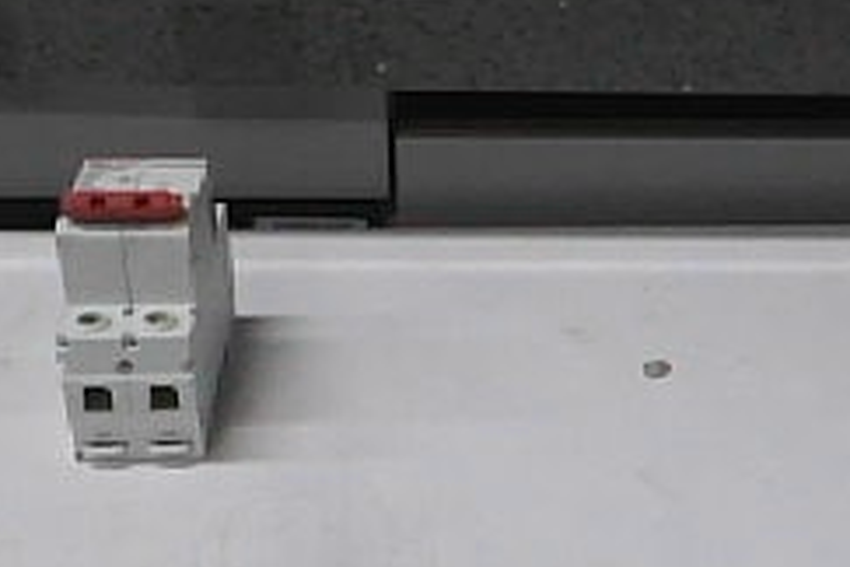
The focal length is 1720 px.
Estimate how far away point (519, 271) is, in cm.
57.5
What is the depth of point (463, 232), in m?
0.598
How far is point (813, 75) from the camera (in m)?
0.560
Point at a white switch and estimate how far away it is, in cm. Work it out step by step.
Location: (141, 313)
Edge pixels: (140, 157), (149, 458)
Apparent size = sqrt((149 - 140)^2 + (458 - 157)^2) = 301 px
True size ≈ 8.5 cm
Distance = focal length * true size / apparent size = 1720 * 8.5 / 301 = 48.6 cm
